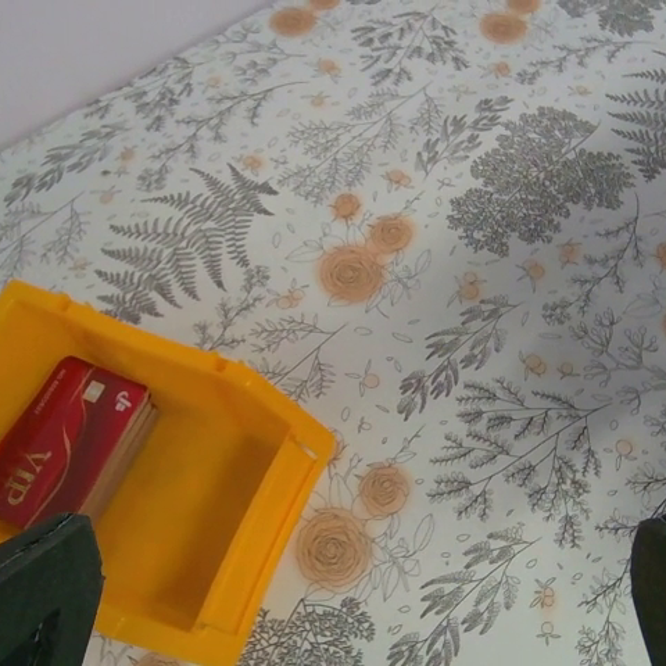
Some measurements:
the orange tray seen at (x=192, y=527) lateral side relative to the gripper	left
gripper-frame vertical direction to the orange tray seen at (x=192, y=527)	down
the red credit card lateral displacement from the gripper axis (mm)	left 167
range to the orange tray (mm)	320
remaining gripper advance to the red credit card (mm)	166
